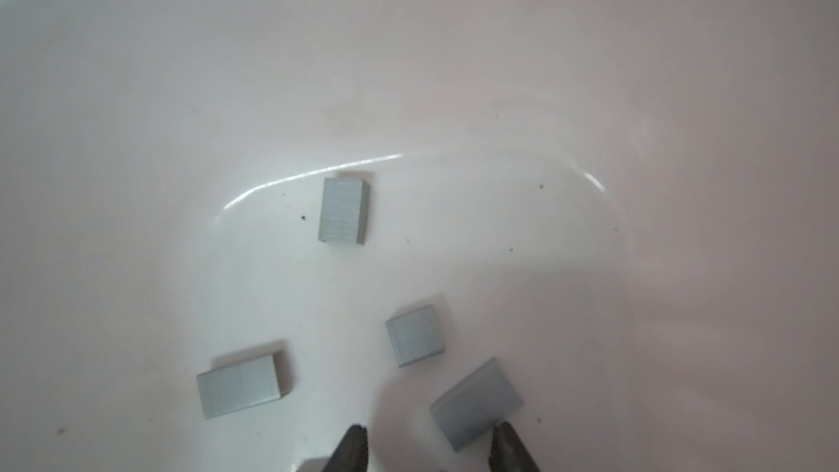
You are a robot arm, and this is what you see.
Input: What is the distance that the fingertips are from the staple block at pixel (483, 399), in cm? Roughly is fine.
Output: about 2 cm
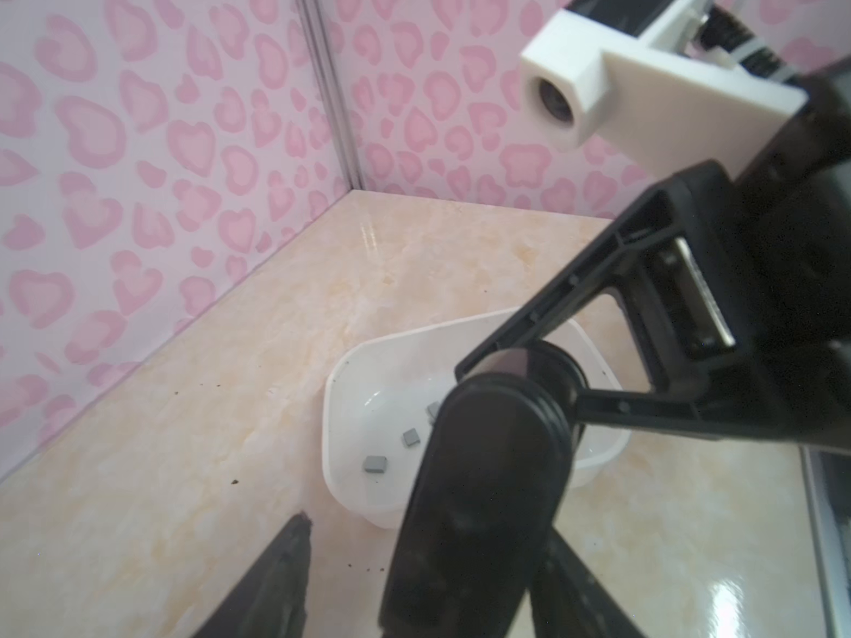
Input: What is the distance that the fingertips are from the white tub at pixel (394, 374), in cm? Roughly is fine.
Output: about 30 cm
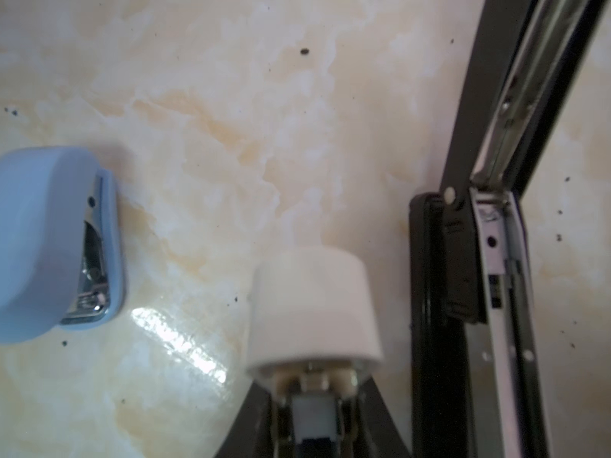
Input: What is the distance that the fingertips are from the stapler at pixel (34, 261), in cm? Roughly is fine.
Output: about 9 cm
